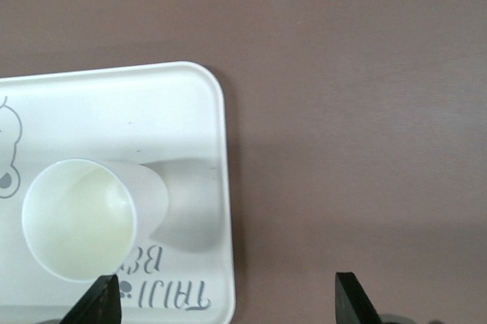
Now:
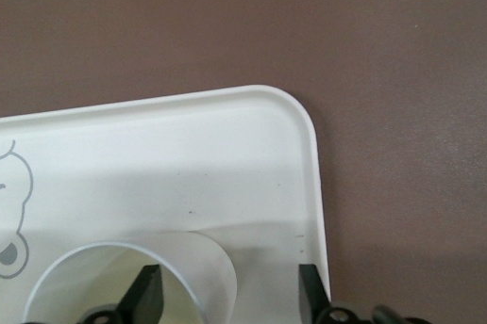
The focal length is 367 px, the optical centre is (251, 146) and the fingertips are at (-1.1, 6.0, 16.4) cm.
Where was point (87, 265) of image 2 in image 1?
[63, 178]
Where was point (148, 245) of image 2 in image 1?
[107, 166]
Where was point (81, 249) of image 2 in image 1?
[58, 164]
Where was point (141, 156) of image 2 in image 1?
[102, 110]
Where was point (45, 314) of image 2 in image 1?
[33, 217]
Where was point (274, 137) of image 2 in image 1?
[196, 99]
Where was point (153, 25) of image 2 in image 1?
[112, 12]
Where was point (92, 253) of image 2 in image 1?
[67, 169]
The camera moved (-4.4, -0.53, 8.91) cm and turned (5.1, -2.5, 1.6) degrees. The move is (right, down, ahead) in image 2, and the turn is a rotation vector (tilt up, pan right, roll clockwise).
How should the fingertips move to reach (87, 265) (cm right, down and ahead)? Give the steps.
Match in image 1: (63, 178)
Lens distortion: small
Corrected for the turn = (63, 178) rotated by (-5.1, 2.5, -1.6) degrees = (82, 215)
Parallax in y = 215 - 265 = -50 px
Pixels from centre = 215 - 146 = 69 px
Depth = (focal length · move down - pixels from centre · move ahead) / parallax = (367 · (-0.53) - 69 · 8.91) / (-50) = (-194.51 - 614.79) / (-50) = -809.3 / (-50) = 16.2 cm
Right of the camera = (x - centre x) · depth / focal length = (87 - 251) · 16.2 / 367 = -7.2 cm
Down from the camera = (y - centre y) · depth / focal length = (265 - 146) · 16.2 / 367 = 5.3 cm
From the fingertips = (right, down, depth) - fingertips = (-7.2, 5.3, 16.2) - (-1.1, 6.0, 16.4) = (-6.1, -0.7, -0.2) cm
Between the fingers? no
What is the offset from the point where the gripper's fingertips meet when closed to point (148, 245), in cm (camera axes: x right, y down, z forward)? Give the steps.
Match in image 1: (107, 166)
Lens distortion: small
Corrected for the turn = (107, 166) rotated by (-5.1, 2.5, -1.6) degrees = (125, 202)
Parallax in y = 202 - 245 = -43 px
Pixels from centre = 202 - 146 = 56 px
Depth = (focal length · move down - pixels from centre · move ahead) / parallax = (367 · (-0.53) - 56 · 8.91) / (-43) = (-194.51 - 498.96) / (-43) = -693.47 / (-43) = 16.1 cm
Right of the camera = (x - centre x) · depth / focal length = (148 - 251) · 16.1 / 367 = -4.5 cm
Down from the camera = (y - centre y) · depth / focal length = (245 - 146) · 16.1 / 367 = 4.3 cm
From the fingertips = (right, down, depth) - fingertips = (-4.5, 4.3, 16.1) - (-1.1, 6.0, 16.4) = (-3.4, -1.7, -0.3) cm
Between the fingers? maybe
